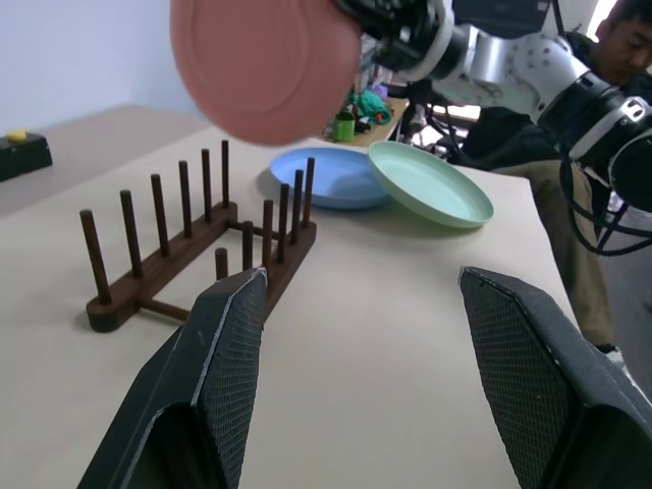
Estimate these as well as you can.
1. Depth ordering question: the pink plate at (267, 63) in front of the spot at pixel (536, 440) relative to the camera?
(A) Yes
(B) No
(B)
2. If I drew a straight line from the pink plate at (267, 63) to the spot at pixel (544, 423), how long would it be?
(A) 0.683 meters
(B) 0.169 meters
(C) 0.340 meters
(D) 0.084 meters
(C)
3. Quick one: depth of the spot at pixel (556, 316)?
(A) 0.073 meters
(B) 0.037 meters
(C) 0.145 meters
(A)
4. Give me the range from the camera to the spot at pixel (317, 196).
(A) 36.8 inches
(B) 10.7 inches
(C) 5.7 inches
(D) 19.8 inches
(D)
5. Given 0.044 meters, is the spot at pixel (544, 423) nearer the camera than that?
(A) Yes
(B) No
(B)
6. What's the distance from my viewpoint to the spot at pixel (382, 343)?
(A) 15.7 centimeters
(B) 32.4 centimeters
(B)
